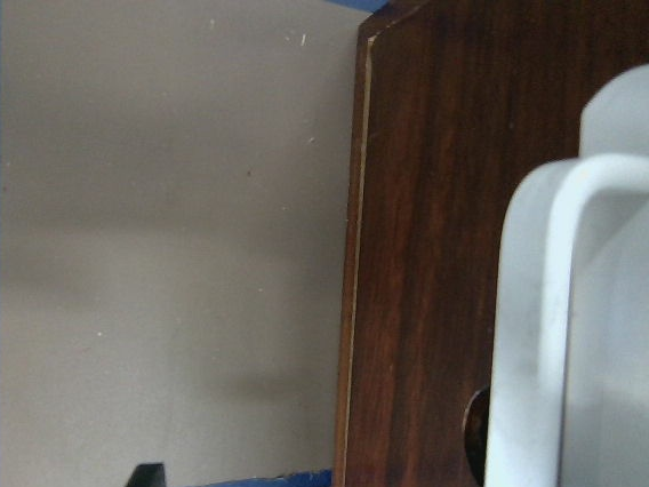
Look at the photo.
### Before grasping the handle at pixel (529,344), does the gripper need to go left?
(A) Yes
(B) No
(B)

### In the hand cam, gripper up or down to aim squarely at the handle at pixel (529,344)?
(A) down
(B) up
(B)

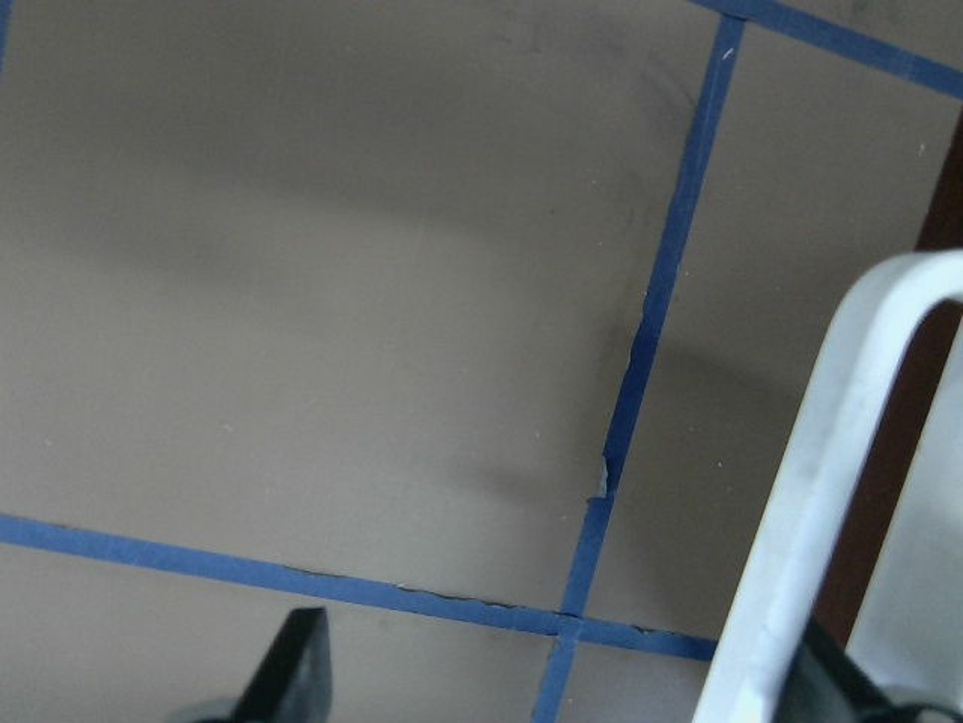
### Before grasping the handle at pixel (843,499), does the gripper need to go left?
(A) Yes
(B) No
(B)

### In the hand cam, gripper up or down to aim squarely at the handle at pixel (843,499)?
(A) down
(B) up
(B)

